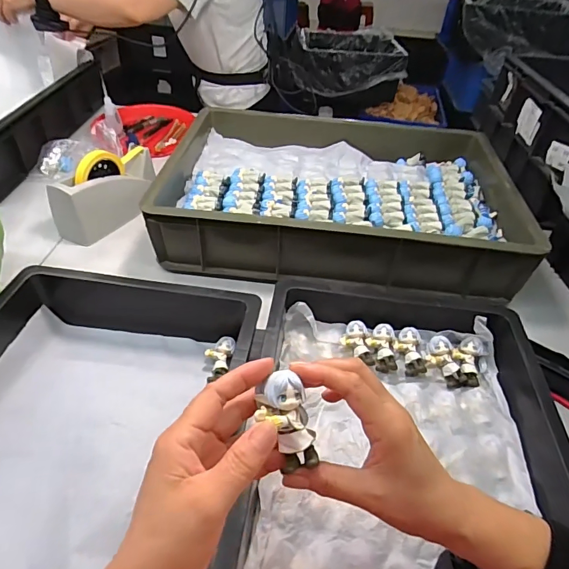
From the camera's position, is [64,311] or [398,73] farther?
[398,73]

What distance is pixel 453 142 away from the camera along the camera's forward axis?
816mm

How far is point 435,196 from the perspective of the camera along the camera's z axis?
0.723 metres

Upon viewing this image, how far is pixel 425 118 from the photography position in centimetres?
184.2

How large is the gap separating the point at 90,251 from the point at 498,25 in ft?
5.518

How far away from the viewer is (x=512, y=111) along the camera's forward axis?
2.608 ft

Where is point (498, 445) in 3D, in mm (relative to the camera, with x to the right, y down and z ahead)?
(225, 169, 441)

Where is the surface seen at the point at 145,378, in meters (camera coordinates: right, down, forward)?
(-0.169, 0.115, 0.509)

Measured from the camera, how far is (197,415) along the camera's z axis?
0.796 feet

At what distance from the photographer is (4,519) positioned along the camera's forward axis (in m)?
0.382

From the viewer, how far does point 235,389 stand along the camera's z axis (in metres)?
0.261

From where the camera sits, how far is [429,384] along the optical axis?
506 millimetres

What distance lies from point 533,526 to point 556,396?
0.941 feet

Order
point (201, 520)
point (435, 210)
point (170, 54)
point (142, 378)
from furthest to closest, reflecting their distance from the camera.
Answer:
point (170, 54), point (435, 210), point (142, 378), point (201, 520)

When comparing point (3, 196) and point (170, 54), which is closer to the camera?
point (3, 196)

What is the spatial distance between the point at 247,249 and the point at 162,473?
1.433 feet

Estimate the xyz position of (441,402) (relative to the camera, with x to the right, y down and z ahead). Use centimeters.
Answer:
(18.1, 13.6, 48.3)

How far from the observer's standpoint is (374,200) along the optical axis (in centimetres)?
70.5

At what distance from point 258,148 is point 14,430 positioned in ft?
2.073

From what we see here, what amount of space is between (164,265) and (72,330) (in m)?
0.168

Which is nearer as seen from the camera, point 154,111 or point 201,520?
point 201,520

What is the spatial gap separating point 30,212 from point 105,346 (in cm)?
36.9

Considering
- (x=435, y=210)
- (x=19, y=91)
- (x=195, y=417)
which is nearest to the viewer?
(x=195, y=417)
